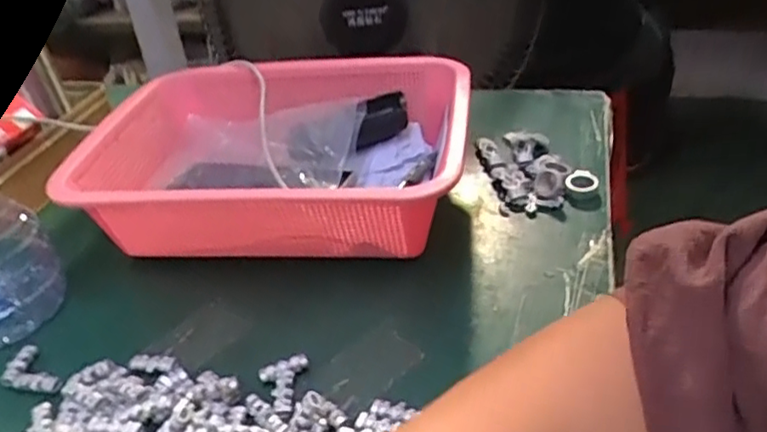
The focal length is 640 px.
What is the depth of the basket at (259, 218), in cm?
53.1
